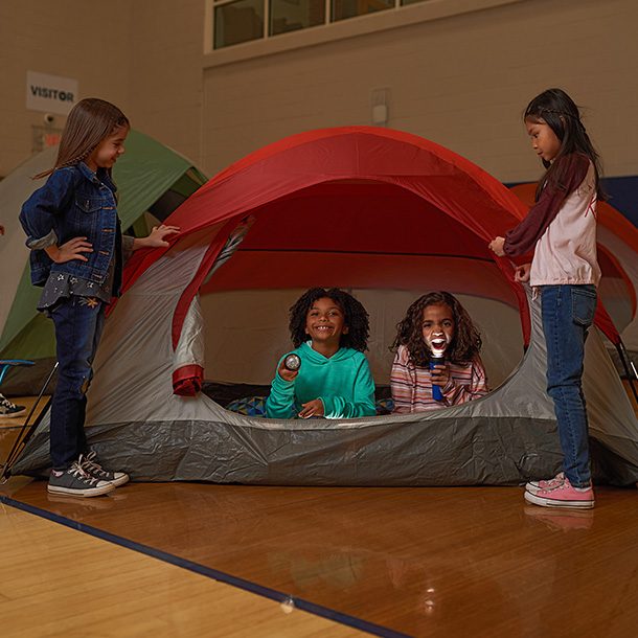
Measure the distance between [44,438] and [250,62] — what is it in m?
4.89

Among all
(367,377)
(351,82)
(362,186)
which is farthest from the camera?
(351,82)

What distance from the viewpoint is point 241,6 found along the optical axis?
6.73m

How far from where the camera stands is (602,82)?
494 centimetres

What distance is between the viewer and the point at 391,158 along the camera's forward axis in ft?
7.64

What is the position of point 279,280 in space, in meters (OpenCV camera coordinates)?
(-0.15, -0.15, 3.36)

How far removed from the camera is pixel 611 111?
16.1 feet

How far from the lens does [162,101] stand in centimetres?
722

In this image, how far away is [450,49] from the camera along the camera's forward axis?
554 centimetres

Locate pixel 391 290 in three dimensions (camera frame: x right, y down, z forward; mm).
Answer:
(284, -113, 3342)

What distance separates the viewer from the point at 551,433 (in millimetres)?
2285

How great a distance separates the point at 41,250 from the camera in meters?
2.20

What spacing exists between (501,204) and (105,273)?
1.08m

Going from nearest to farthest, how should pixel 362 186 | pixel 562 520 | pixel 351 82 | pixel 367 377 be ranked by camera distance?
pixel 562 520
pixel 367 377
pixel 362 186
pixel 351 82

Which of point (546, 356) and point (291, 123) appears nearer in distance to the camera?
point (546, 356)

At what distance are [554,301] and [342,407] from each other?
74 cm

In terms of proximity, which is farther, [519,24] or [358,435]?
[519,24]

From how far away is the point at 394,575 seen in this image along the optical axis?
158 cm

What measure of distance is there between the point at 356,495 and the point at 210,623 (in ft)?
2.94

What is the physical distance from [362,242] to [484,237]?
1.06m

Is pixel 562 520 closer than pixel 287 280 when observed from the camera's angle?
Yes

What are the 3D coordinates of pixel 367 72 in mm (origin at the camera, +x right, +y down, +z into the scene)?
(339, -1717, 5953)

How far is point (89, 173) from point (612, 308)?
8.28 ft
